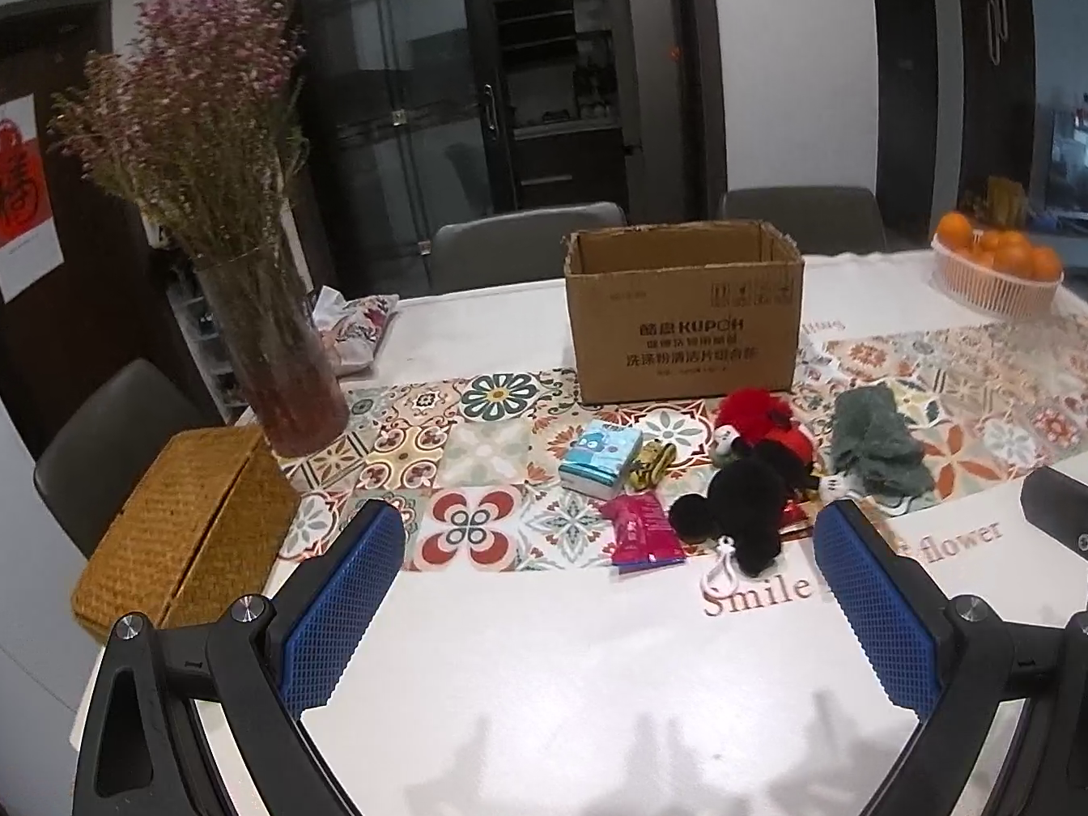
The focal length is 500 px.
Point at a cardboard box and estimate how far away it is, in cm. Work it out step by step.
Position in the image: (675, 311)
Edges: (570, 318), (800, 302)
Apparent span = √((800 - 570)² + (318 - 302)²) = 231 px
Physical span ≈ 22.8 cm
Distance = focal length · physical span / apparent span = 500 · 22.8 / 231 = 49.4 cm
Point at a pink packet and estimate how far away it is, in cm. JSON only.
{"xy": [648, 541], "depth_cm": 35.8}
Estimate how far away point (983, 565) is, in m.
0.29
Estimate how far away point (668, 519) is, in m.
0.37
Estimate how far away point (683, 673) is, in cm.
28.0
